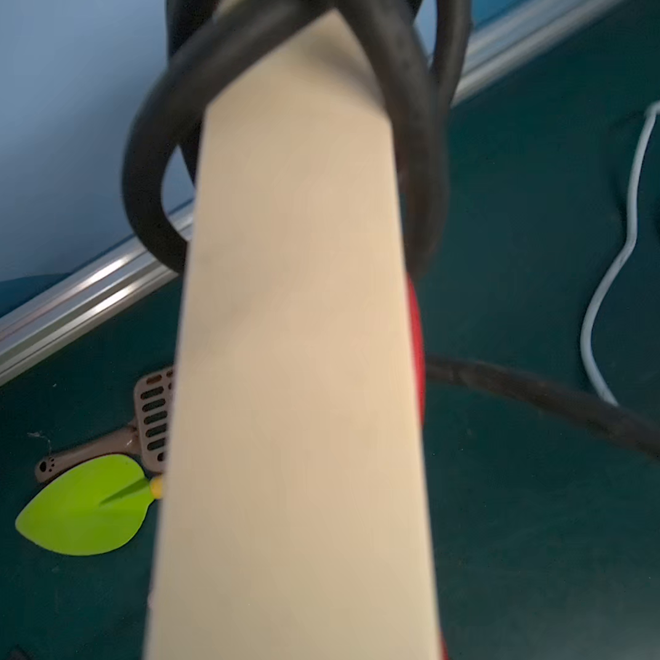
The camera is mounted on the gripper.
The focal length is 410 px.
width of the green trowel located at (82, 518) (cm): 7.8
